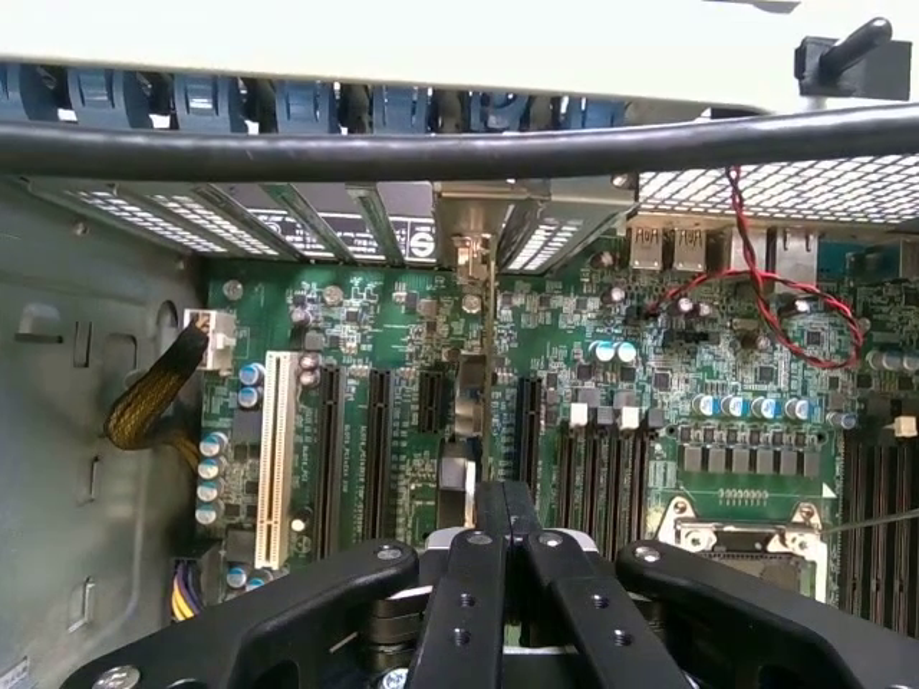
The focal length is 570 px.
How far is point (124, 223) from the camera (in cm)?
17.1
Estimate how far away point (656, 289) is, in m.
0.241
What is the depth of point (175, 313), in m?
0.226
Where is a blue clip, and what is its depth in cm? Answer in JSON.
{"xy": [208, 101], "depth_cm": 11.3}
